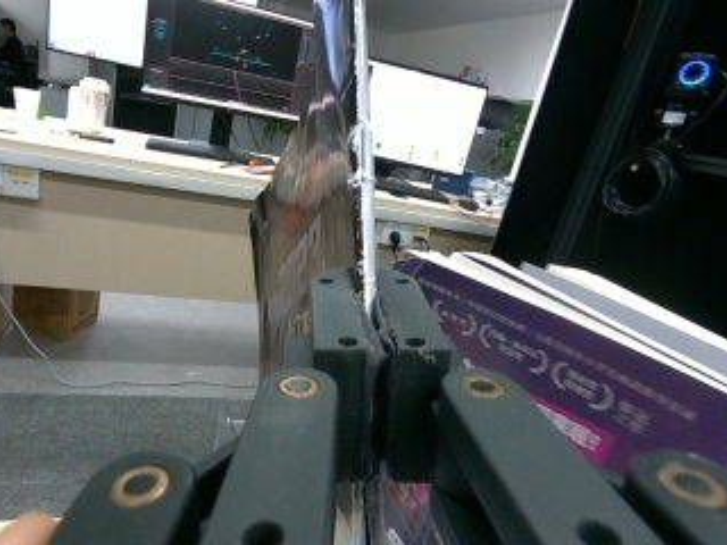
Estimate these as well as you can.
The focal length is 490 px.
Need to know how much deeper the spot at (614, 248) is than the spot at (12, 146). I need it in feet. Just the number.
0.7
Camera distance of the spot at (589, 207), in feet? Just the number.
4.6
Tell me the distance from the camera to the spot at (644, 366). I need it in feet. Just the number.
0.7
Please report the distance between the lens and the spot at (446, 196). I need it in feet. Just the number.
6.3
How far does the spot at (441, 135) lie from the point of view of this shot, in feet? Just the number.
6.3
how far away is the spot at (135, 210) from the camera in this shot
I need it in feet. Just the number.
4.4
